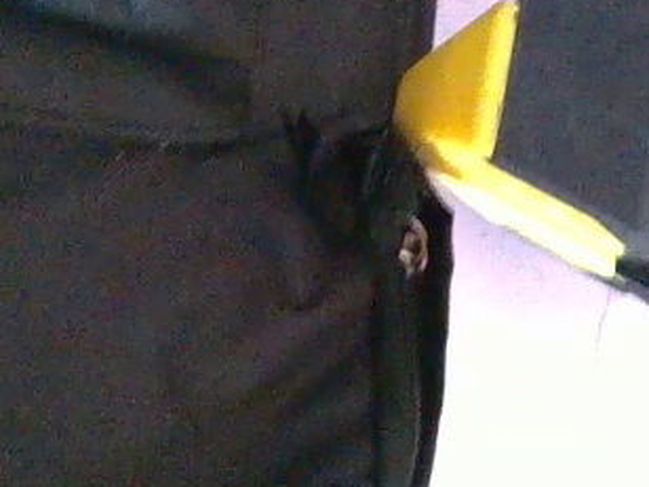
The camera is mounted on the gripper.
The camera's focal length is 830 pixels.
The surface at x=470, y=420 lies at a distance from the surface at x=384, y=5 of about 0.124 metres.
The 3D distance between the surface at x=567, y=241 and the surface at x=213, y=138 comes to 0.084 metres.
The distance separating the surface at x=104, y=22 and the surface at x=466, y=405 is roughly 0.155 metres.
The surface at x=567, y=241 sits 0.191 metres from the camera.
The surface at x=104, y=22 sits 0.155 metres from the camera.
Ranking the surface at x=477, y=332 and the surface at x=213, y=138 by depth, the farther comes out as the surface at x=477, y=332.
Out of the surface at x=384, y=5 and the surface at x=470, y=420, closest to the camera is the surface at x=384, y=5.
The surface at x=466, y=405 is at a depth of 0.249 metres.
